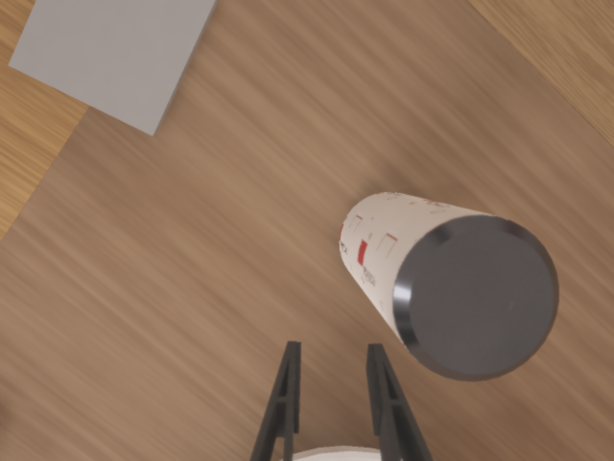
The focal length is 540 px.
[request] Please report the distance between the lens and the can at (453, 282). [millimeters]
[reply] 161 millimeters
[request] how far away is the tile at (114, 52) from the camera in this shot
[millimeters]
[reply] 266 millimeters
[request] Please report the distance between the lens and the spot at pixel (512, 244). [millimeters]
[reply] 161 millimeters
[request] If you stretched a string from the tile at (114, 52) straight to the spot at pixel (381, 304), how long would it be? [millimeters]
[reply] 184 millimeters
